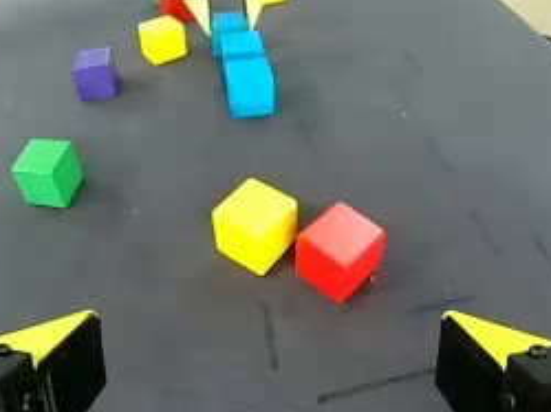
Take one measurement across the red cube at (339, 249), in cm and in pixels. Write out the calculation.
True span ≈ 4.1 cm
Opposite edges: (313, 287), (363, 217)
Apparent span = √((363 - 313)² + (287 - 217)²) = 86 px
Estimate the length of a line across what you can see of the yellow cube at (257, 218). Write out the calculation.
True span ≈ 4.4 cm
Opposite edges: (231, 260), (277, 188)
Apparent span = √((277 - 231)² + (260 - 188)²) = 85 px
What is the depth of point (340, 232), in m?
0.210
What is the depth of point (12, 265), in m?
0.225
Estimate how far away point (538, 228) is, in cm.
25.0
